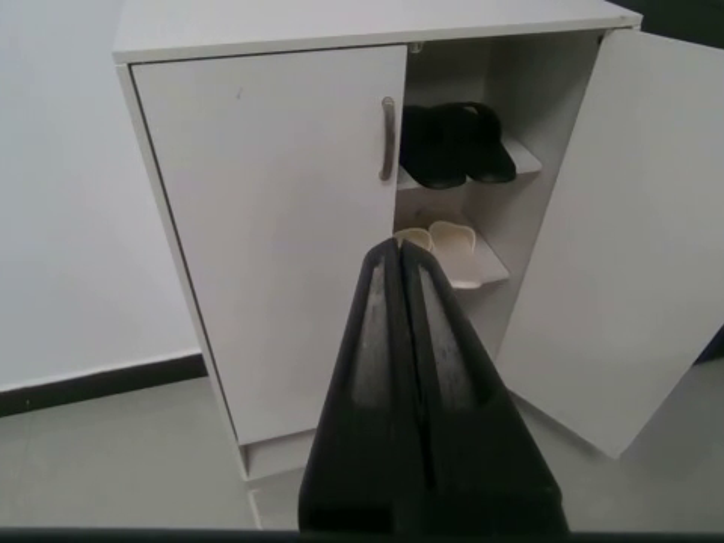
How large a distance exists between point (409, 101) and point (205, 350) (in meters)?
0.450

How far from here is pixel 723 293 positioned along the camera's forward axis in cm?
51.7

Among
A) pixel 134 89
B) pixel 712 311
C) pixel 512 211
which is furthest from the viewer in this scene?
pixel 512 211

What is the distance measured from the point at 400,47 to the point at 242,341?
1.197 feet

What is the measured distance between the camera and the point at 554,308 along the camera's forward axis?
2.219 feet

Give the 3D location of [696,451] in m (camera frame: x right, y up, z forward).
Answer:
(0.639, -0.345, 0.936)

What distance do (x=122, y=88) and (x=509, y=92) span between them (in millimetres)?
504

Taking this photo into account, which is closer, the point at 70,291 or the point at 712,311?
the point at 712,311

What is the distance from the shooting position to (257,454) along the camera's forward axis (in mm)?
857

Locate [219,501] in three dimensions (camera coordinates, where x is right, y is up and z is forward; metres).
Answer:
(-0.238, -0.384, 0.813)

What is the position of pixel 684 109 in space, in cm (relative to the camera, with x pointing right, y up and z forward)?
(30.2, 15.2, 46.3)

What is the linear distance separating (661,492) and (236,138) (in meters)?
0.938

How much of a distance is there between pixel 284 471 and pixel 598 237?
625 mm

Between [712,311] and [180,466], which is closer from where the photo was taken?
[712,311]

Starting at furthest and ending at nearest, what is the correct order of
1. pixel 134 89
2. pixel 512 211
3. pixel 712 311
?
pixel 512 211 → pixel 712 311 → pixel 134 89

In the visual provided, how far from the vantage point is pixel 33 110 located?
595mm

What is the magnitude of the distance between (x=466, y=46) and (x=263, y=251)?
1.411 ft

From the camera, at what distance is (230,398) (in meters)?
0.651

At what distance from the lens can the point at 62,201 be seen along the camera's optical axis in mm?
676

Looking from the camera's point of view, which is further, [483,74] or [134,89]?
[483,74]

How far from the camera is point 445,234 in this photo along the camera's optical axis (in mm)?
784

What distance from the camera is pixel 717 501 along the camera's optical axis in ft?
2.855

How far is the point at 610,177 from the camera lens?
0.541 metres
